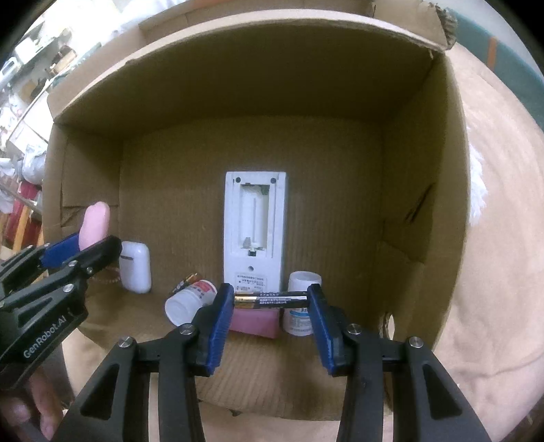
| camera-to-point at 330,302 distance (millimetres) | 155 |
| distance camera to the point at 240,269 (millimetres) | 154 |
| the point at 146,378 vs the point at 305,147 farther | point at 305,147 |
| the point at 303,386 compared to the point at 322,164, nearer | point at 303,386 |
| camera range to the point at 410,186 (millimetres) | 101 |
